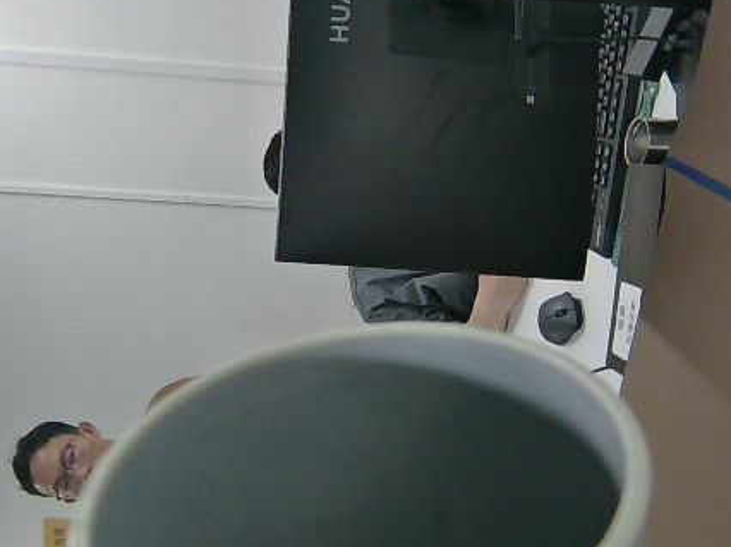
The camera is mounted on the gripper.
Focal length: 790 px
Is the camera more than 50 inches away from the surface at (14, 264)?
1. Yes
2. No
1
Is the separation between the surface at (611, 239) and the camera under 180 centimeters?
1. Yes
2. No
1
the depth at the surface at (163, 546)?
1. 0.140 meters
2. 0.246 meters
1
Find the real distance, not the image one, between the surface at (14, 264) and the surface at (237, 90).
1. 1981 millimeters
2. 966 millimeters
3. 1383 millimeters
2
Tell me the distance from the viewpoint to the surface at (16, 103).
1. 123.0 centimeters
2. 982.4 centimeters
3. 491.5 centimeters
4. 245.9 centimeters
4
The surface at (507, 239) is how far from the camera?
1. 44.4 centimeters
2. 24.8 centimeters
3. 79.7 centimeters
3
